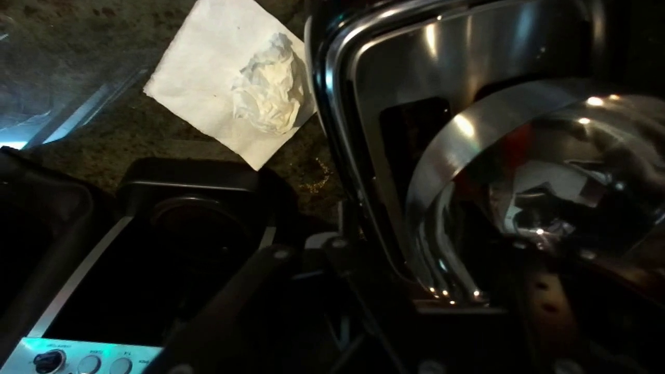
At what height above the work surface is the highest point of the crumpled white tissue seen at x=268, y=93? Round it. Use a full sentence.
Measured up from the work surface, the highest point of the crumpled white tissue seen at x=268, y=93 is at 4 centimetres.
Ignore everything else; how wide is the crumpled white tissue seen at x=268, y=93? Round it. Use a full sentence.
The breadth of the crumpled white tissue seen at x=268, y=93 is about 6 centimetres.
